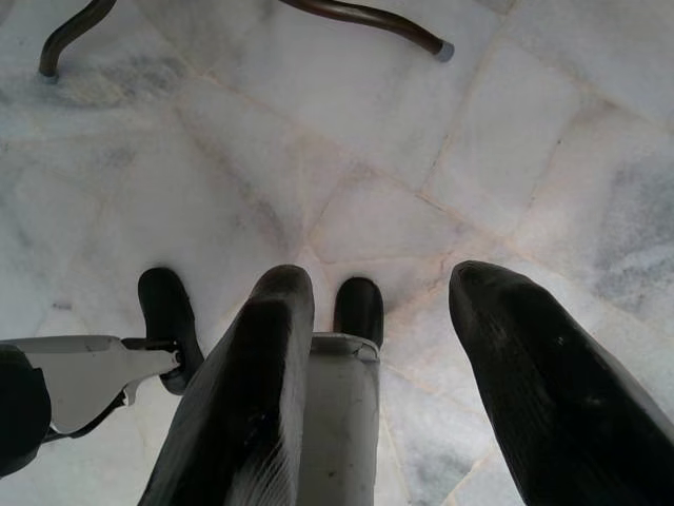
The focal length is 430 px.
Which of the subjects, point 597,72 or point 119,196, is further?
point 119,196

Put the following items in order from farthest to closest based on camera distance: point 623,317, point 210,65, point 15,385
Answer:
point 210,65, point 623,317, point 15,385

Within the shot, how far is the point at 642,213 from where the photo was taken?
1.982ft

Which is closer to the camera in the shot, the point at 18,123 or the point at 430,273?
the point at 430,273

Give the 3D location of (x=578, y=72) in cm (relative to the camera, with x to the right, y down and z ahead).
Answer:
(35.1, -26.0, 61.4)

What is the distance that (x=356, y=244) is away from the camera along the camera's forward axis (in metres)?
0.641

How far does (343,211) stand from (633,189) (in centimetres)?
41.7

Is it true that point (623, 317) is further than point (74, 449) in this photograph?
No

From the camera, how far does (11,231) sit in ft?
2.274

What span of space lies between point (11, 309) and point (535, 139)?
863 millimetres

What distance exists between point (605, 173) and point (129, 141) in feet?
2.378

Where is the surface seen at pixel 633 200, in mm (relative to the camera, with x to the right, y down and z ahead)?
(424, -72, 606)

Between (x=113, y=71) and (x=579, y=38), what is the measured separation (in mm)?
719

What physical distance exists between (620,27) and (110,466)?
3.349 ft

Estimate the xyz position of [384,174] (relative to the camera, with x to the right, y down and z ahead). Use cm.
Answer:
(7.1, -11.5, 63.9)

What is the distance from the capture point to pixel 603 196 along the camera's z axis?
60.9 centimetres

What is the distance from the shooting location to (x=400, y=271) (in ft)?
2.074

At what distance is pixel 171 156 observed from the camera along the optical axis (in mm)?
672

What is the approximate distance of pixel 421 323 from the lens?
0.627m

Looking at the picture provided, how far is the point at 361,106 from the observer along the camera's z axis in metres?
0.645

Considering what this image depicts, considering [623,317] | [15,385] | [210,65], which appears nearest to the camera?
[15,385]

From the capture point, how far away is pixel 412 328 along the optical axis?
62.8cm

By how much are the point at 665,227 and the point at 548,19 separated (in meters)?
0.343
